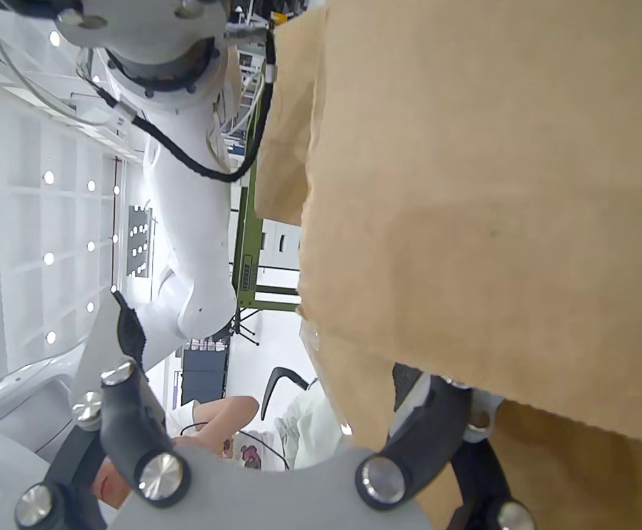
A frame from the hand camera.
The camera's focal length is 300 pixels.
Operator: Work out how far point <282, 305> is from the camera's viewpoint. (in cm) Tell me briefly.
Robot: Point <282, 305> lies at roughly 89.9 centimeters from the camera.
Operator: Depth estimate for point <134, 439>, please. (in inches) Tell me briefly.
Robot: Point <134, 439> lies at roughly 2.3 inches from the camera.
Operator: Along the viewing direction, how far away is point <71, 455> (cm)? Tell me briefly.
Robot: Seen from the camera, point <71, 455> lies at a depth of 6.1 centimeters.
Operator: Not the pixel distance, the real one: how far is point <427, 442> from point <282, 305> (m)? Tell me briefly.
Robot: In the real scene, point <427, 442> and point <282, 305> are separated by 0.852 meters, point to point.
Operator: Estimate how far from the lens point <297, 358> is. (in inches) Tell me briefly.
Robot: The camera is separated from point <297, 358> by 106.5 inches.
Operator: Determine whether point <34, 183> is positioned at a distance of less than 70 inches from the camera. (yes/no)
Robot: No.
